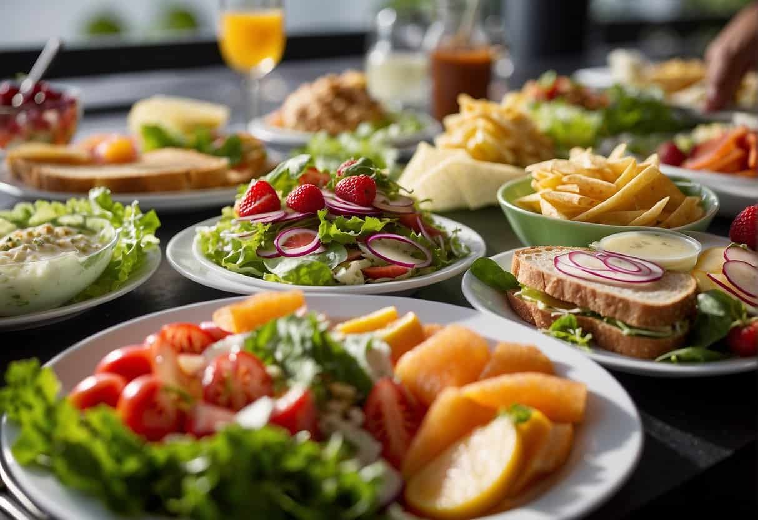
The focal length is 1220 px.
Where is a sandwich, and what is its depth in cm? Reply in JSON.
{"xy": [603, 304], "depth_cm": 77.0}
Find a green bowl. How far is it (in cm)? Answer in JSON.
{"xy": [583, 231], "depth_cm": 89.3}
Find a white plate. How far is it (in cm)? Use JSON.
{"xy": [248, 284], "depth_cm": 83.9}
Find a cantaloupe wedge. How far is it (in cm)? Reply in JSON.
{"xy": [533, 395], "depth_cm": 67.4}
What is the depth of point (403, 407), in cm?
66.7
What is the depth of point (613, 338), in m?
0.762
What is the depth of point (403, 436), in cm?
65.7
